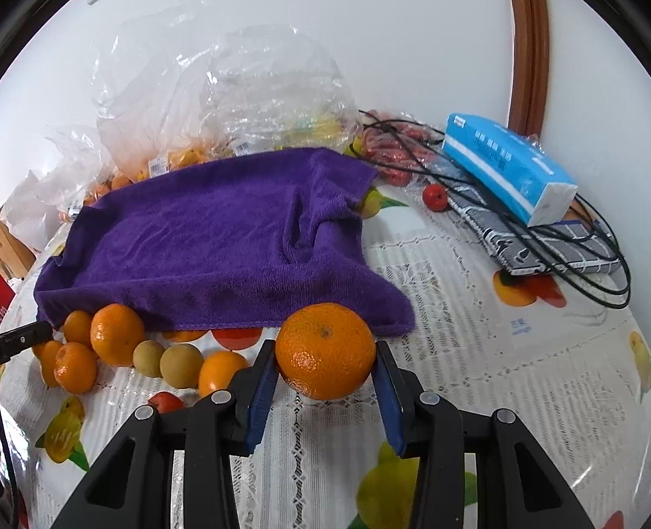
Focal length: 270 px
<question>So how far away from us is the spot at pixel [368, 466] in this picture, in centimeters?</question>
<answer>about 9.8 centimeters</answer>
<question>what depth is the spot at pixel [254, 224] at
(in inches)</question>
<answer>about 9.2 inches</answer>
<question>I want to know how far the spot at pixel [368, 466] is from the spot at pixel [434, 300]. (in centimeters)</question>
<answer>about 11.3 centimeters</answer>
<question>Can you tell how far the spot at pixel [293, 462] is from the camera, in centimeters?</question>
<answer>about 10.2 centimeters</answer>
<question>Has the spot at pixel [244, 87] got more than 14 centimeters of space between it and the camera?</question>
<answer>yes</answer>
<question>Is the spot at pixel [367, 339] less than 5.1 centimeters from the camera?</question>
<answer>no</answer>
